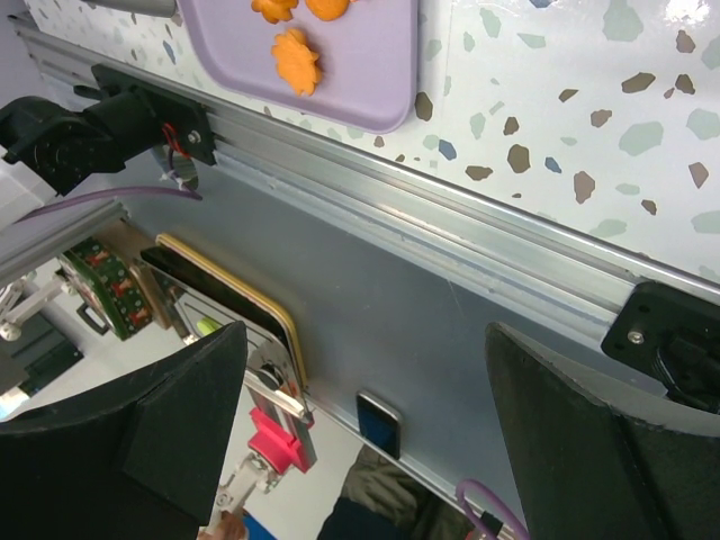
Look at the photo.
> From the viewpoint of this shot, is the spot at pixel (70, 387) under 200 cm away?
No
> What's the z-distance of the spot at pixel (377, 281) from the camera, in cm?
43.6 cm
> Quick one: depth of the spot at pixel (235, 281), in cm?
63.7 cm
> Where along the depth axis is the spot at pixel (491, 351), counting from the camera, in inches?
5.6 in
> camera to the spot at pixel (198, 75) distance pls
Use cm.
41.7 cm
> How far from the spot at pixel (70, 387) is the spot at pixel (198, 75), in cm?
263.2 cm
